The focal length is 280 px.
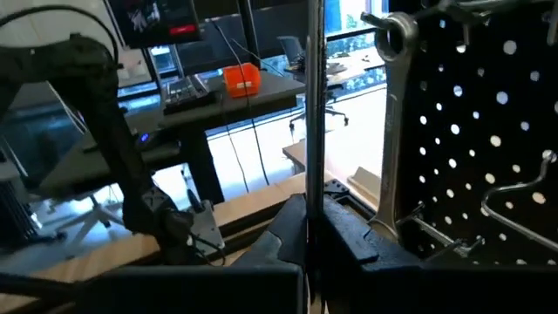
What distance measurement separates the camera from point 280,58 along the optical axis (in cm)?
303.2

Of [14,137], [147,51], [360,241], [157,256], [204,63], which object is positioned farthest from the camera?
[204,63]

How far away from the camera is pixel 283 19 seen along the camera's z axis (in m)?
2.91

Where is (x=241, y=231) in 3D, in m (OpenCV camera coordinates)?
(-0.089, 0.155, 0.591)

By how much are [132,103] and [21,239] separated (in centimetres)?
127.5

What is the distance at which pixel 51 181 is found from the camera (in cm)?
74.1

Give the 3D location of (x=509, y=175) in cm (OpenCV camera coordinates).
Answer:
(12.8, 1.0, 15.9)

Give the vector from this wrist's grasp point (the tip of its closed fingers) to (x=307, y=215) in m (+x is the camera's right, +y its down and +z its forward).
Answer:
(-0.004, -0.001, -0.023)

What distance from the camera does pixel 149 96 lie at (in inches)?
94.45

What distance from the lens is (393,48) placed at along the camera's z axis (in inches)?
5.22

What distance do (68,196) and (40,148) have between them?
1.70 m

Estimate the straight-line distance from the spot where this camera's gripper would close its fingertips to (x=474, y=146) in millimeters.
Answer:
127

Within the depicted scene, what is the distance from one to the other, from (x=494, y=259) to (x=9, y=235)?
284.9 centimetres

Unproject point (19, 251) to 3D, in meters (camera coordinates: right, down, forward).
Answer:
(-1.826, 0.648, 1.928)

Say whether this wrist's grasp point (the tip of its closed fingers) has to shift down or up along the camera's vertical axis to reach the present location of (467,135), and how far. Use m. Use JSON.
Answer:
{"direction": "up", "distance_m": 0.032}

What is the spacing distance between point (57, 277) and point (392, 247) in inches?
28.89

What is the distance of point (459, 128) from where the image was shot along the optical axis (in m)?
0.18

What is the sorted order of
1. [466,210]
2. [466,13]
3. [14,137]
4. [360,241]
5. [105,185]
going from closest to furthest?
1. [360,241]
2. [466,13]
3. [466,210]
4. [105,185]
5. [14,137]

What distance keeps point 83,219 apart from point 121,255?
1.83 m

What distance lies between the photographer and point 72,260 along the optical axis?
2.010 ft

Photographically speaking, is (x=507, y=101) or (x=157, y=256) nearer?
(x=507, y=101)

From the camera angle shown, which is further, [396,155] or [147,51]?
[147,51]

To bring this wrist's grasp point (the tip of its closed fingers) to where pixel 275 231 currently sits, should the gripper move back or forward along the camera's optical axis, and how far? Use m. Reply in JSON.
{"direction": "back", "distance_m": 0.036}

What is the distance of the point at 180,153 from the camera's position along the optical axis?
81.3cm

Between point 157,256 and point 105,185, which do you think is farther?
point 105,185

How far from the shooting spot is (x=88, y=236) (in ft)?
6.32

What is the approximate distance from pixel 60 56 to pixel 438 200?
1.364ft
